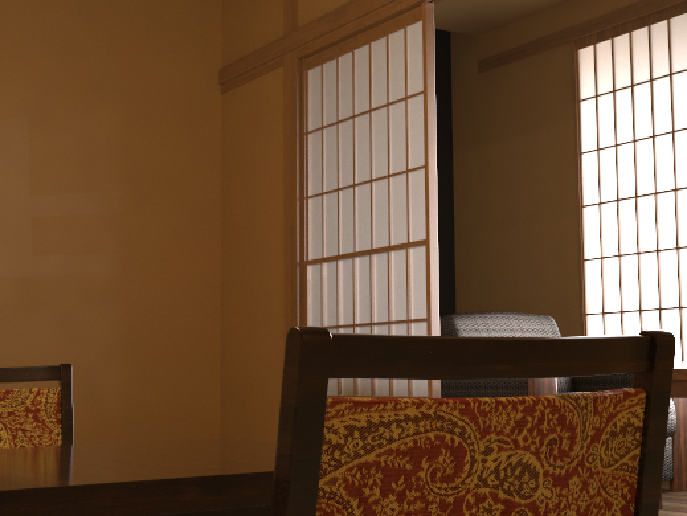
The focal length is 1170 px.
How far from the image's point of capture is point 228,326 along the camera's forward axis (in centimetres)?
587

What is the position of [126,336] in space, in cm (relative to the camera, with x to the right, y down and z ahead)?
(-103, 37, 569)

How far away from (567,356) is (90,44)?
16.0 feet

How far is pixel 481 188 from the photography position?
6.92 meters

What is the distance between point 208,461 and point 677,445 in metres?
3.16

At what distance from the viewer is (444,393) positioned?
16.0 feet

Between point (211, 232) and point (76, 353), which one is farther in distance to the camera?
point (211, 232)

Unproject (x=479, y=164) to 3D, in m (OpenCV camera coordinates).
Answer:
(0.81, -0.56, 6.94)

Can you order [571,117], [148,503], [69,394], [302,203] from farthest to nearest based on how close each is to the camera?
[571,117] > [302,203] > [69,394] > [148,503]

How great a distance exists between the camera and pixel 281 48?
5.48 meters

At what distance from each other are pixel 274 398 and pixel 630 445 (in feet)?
13.8

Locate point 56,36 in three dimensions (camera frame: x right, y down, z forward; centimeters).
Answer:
(-135, -105, 564)

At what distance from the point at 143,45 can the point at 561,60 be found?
7.31 ft

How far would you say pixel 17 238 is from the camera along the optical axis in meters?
5.47

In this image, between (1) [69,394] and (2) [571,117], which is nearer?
(1) [69,394]

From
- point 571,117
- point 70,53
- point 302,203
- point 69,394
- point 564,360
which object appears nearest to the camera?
point 564,360

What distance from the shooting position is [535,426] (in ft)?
3.87

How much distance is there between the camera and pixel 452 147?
7175mm

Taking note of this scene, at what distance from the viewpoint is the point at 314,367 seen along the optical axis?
1.06 m

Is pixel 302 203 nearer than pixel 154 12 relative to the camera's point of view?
Yes

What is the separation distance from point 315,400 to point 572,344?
0.30m

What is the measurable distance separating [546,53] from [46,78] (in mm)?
2668

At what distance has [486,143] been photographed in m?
6.89
